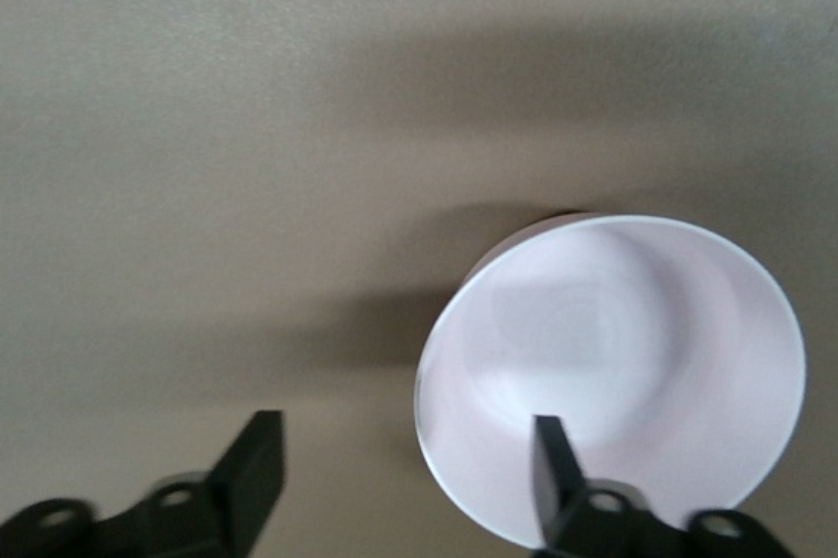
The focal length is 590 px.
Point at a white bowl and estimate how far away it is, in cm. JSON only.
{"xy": [633, 327], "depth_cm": 21.1}
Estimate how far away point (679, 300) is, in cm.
20.5
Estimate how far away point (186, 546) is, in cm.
9.6
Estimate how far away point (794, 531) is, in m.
0.246
